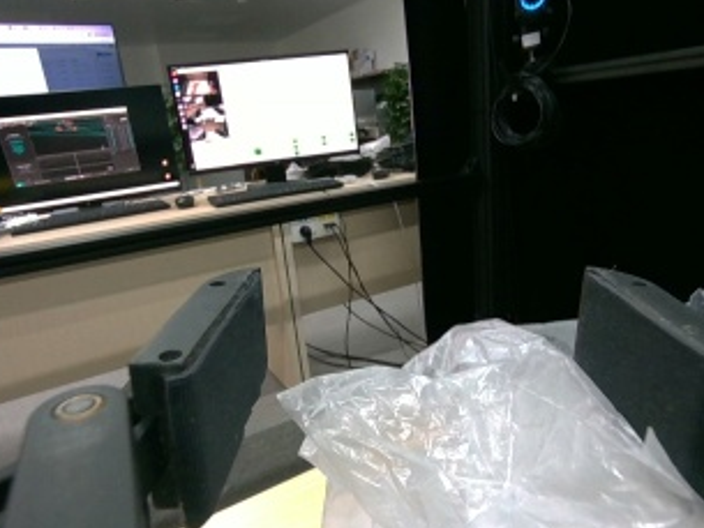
**Question:** I need to know: is pixel <345, 21> nearer the camera than pixel <550, 174> is?
A: Yes
B: No
**Answer:** B

**Question:** Which sits in front relative to the camera, pixel <472, 268> or pixel <128, 231>?
A: pixel <128, 231>
B: pixel <472, 268>
**Answer:** A

**Question:** Depth-wise, pixel <38, 26> or pixel <61, 151>: which comes first?
A: pixel <38, 26>
B: pixel <61, 151>
**Answer:** B

**Question:** Pixel <75, 164> — depth?
A: 1.69 m
B: 6.21 m
C: 3.24 m
**Answer:** A

**Question:** What's the as-the-crow-flies distance from pixel <38, 26> to pixel <472, 268>?
A: 20.95 m
B: 11.99 m
C: 3.93 m
D: 6.86 m
**Answer:** C

